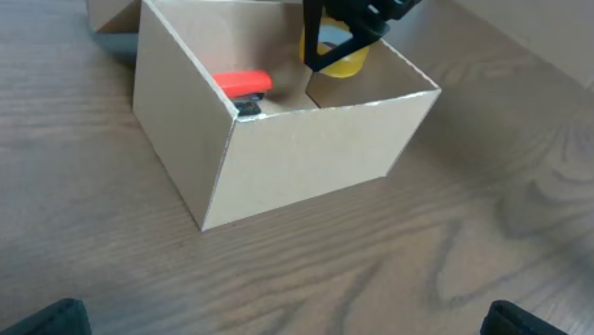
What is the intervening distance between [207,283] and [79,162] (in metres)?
0.13

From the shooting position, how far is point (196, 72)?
247 millimetres

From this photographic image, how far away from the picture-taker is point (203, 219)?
280 millimetres

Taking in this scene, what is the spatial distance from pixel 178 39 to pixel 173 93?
36 mm

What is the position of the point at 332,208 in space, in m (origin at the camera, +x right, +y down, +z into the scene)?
(0.029, 0.034, 0.346)

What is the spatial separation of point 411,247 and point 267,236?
0.12m

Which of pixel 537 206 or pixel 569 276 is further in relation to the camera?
pixel 537 206

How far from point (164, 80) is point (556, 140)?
0.54 m

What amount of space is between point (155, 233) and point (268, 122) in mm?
109

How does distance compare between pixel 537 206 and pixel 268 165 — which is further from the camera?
pixel 537 206

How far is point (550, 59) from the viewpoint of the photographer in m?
0.86

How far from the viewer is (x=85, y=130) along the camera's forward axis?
0.32 m

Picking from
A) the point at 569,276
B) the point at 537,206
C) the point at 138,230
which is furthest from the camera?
the point at 537,206

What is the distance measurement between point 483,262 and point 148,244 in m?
0.27

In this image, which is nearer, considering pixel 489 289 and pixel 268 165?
pixel 268 165

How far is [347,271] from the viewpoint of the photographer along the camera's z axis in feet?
1.00

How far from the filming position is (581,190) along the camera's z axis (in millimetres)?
513

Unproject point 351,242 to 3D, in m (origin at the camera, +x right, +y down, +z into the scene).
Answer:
(0.041, 0.058, 0.326)

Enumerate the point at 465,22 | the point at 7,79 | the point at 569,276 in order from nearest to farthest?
the point at 7,79 < the point at 569,276 < the point at 465,22

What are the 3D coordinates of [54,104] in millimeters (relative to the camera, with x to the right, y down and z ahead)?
(-191, -50, 327)

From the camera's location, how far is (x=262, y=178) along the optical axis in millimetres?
279

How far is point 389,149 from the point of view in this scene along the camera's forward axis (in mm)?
359

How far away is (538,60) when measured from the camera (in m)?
0.85
